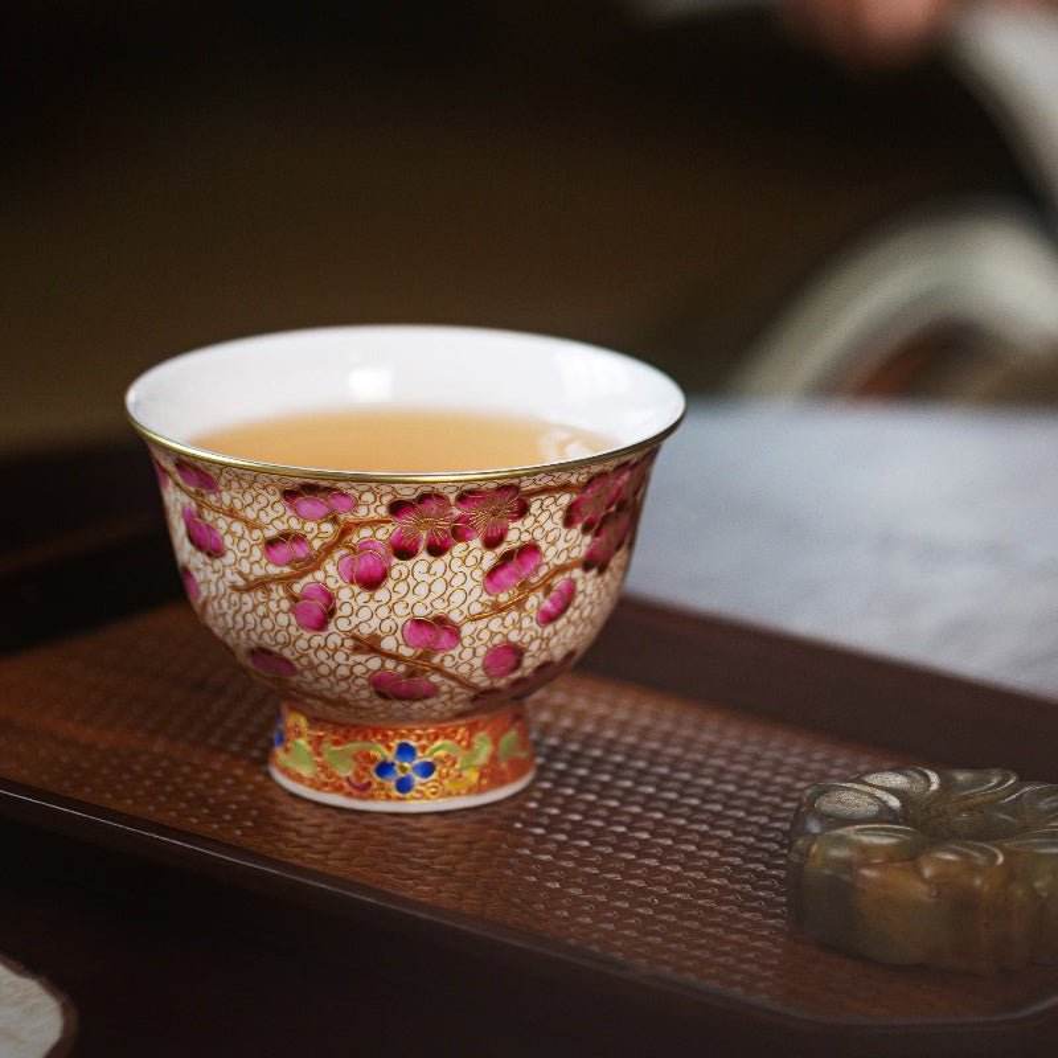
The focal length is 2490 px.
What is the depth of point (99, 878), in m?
0.30
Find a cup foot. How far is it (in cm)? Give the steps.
Pixel: (404, 761)
Edges: (269, 761), (533, 761)
Apparent span = 533 - 269 = 264 px
Actual span ≈ 3.5 cm
Distance = focal length × actual span / apparent span = 2490 × 3.5 / 264 = 33.0 cm
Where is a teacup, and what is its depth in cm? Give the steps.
Pixel: (404, 549)
Edges: (269, 767), (534, 339)
Apparent span = √((534 - 269)² + (767 - 339)²) = 503 px
Actual span ≈ 6.4 cm
Distance = focal length × actual span / apparent span = 2490 × 6.4 / 503 = 31.7 cm
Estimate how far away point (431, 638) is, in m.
0.31
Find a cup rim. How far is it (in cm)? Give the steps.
Pixel: (402, 475)
Edges: (124, 411), (684, 411)
Apparent span = 684 - 124 = 560 px
Actual span ≈ 6.9 cm
Distance = focal length × actual span / apparent span = 2490 × 6.9 / 560 = 30.7 cm
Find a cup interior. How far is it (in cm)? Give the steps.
Pixel: (404, 381)
Edges: (134, 385), (681, 393)
Apparent span = √((681 - 134)² + (393 - 385)²) = 547 px
Actual span ≈ 7.7 cm
Distance = focal length × actual span / apparent span = 2490 × 7.7 / 547 = 35.1 cm
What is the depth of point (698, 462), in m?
0.47
